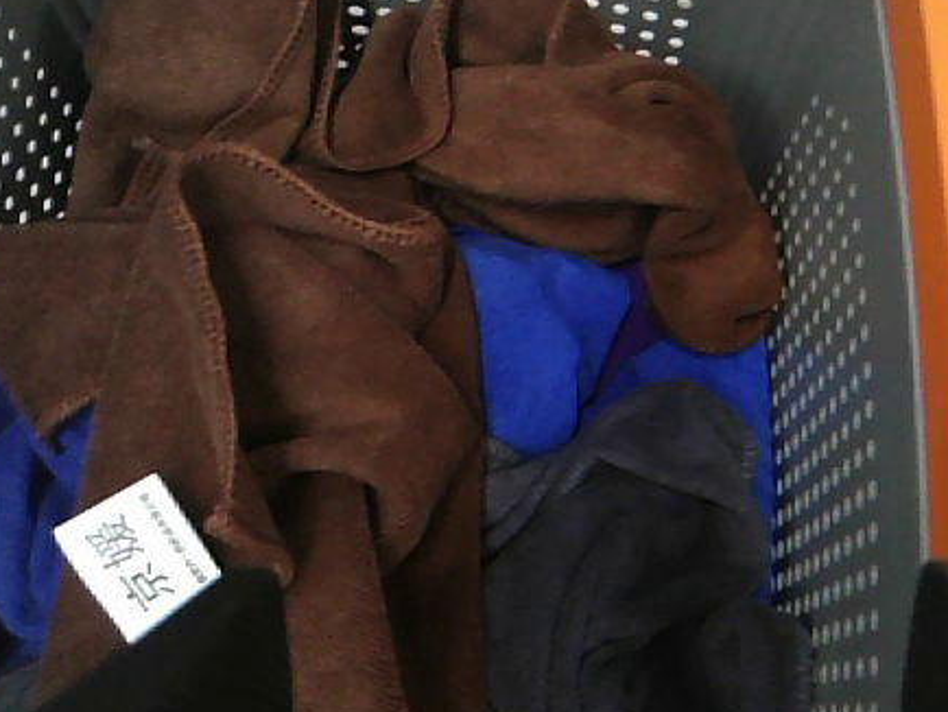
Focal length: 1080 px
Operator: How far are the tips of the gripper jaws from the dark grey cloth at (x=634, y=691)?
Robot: 17.9 centimetres
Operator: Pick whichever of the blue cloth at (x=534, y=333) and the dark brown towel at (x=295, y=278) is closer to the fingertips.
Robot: The dark brown towel
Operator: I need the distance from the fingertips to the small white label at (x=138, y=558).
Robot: 16.8 centimetres
